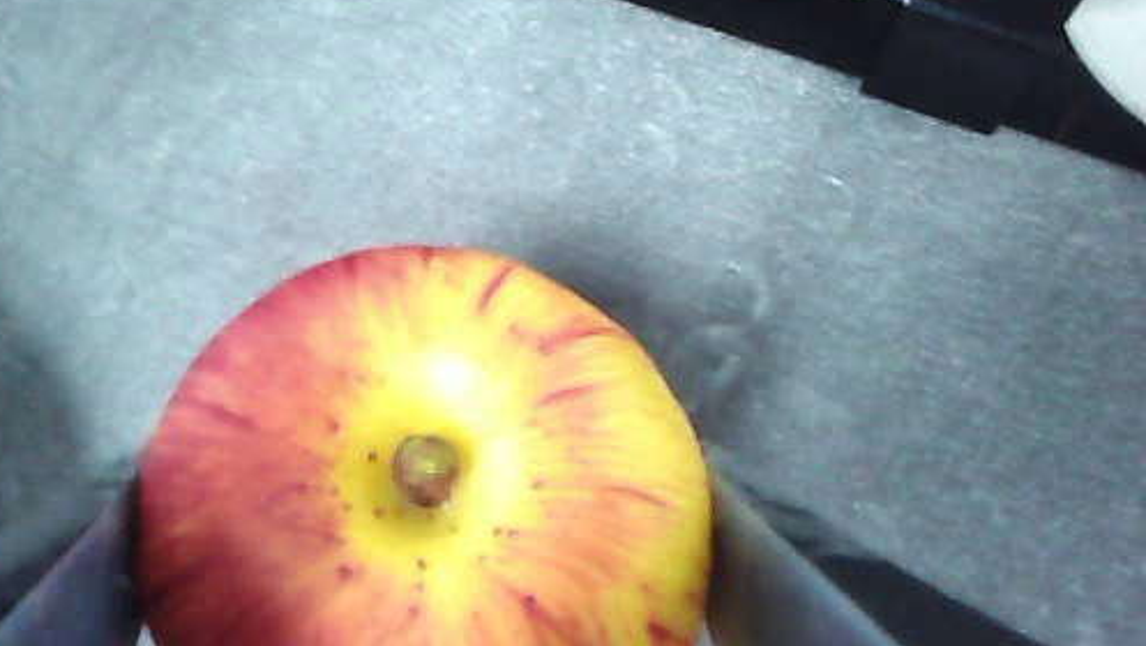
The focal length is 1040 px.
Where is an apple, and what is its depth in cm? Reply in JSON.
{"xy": [425, 485], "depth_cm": 11.1}
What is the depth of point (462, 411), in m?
0.116
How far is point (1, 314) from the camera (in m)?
0.195
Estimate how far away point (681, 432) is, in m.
0.119
